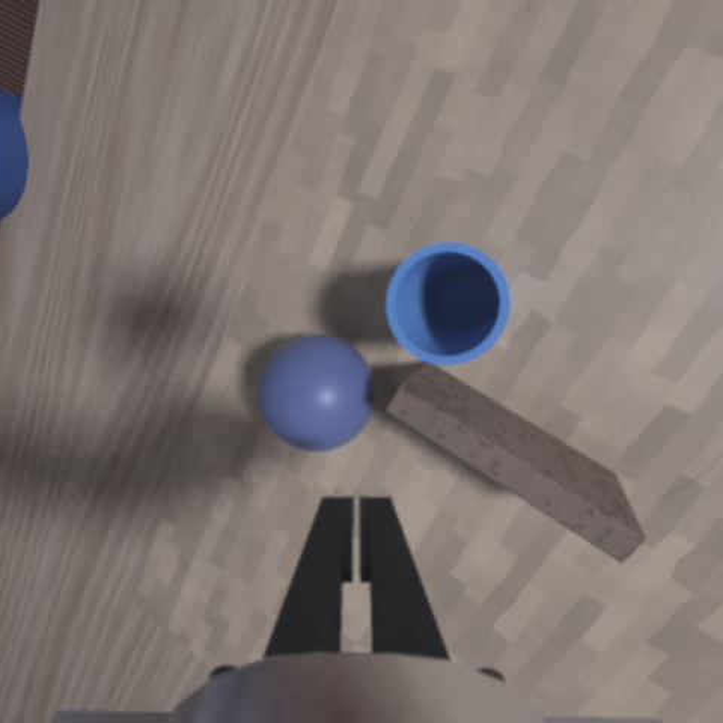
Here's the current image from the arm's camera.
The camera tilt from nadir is 22°.
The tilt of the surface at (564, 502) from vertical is 89°.
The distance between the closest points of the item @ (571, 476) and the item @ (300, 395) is 1.4cm.
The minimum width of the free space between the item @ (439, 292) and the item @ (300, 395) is 3.3cm.
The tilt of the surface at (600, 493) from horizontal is 90°.
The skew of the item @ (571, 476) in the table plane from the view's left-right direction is 28°.
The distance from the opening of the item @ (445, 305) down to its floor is 6.4cm.
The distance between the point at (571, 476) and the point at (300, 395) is 11.1cm.
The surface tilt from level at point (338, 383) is 50°.
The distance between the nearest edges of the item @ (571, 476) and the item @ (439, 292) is 1.6cm.
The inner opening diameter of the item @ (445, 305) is 3.5cm.
